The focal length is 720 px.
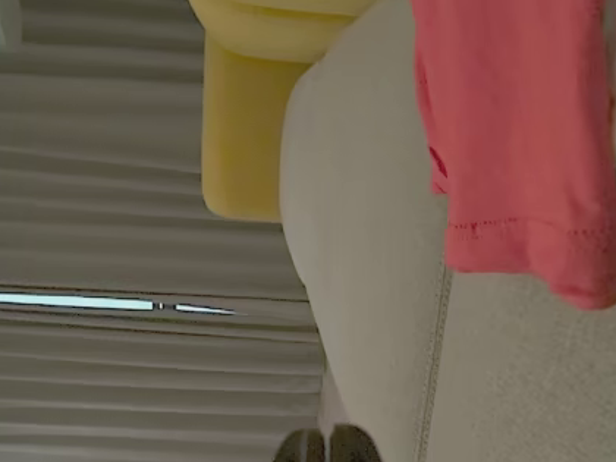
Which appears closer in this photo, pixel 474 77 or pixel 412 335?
pixel 474 77

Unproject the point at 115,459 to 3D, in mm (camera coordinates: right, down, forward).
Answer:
(-1110, 1290, 3961)

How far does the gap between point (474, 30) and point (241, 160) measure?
263.0 centimetres

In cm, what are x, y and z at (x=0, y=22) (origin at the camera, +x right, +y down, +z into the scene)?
(-121.9, -80.6, 310.1)

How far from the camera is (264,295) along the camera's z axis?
3882 mm

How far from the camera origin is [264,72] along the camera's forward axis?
278.7 cm

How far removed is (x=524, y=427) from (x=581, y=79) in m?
0.135

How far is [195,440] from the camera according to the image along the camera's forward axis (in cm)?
397.6

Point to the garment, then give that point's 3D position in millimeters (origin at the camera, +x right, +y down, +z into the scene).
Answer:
(539, 56), at (63, -46, 209)

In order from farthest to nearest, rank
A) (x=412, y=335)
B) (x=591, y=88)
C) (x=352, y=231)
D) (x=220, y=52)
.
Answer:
(x=220, y=52) → (x=352, y=231) → (x=412, y=335) → (x=591, y=88)

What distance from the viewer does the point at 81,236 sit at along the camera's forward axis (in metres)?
3.786

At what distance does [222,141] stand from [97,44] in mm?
1195

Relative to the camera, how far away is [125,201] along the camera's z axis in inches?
148.50

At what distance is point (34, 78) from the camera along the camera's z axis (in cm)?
367.0

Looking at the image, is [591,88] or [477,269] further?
[477,269]

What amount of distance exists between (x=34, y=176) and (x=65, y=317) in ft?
2.378

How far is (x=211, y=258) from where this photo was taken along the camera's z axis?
12.604 ft

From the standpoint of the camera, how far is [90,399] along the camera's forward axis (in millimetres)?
3910
